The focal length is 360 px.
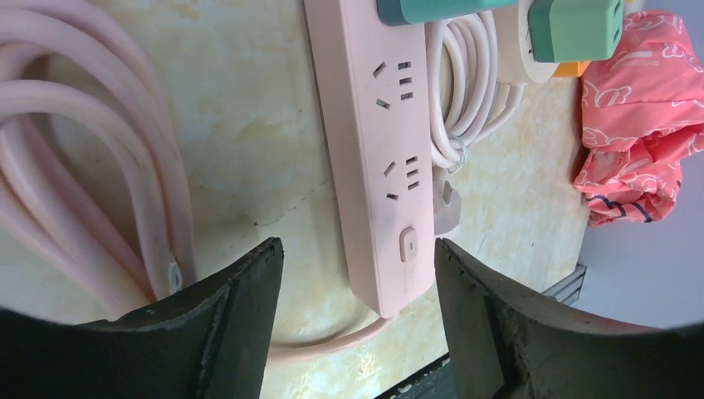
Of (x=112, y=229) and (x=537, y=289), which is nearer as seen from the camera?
(x=112, y=229)

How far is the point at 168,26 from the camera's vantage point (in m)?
0.12

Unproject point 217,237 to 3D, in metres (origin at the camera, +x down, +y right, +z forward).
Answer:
(0.015, -0.056, 0.143)

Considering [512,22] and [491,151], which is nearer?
[512,22]

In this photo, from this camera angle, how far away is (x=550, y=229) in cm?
47.6

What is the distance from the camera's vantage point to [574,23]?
213 millimetres

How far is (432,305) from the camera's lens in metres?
0.29

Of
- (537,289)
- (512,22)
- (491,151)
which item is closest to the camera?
(512,22)

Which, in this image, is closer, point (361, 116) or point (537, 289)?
point (361, 116)

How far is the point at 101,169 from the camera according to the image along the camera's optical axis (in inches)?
4.34

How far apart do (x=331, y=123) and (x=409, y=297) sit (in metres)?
0.10

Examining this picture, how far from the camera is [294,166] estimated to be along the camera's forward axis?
162mm

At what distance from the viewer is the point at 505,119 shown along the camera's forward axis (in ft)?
0.91

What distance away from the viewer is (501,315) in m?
0.08

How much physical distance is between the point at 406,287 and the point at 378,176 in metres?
0.07

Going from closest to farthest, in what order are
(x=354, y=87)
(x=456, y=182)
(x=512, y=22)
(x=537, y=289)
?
(x=354, y=87) → (x=512, y=22) → (x=456, y=182) → (x=537, y=289)

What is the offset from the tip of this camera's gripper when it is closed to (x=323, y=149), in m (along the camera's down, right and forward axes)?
(-0.043, -0.016, 0.022)

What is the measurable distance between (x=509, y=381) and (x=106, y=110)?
0.360 ft

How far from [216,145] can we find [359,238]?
76 mm

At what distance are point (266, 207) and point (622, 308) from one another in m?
0.78

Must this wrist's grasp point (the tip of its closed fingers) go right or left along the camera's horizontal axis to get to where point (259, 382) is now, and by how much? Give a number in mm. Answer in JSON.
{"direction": "left", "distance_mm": 32}

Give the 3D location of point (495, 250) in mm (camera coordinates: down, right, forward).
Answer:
(51, 137, 355)

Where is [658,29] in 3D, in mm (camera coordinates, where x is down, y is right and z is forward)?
(-185, 328, 386)

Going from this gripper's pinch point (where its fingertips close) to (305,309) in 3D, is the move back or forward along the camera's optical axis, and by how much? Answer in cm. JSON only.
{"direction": "forward", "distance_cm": 3.8}

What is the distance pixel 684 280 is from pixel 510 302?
29.80 inches

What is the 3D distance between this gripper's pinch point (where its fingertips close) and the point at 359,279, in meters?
0.04

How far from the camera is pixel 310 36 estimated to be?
15.1 centimetres
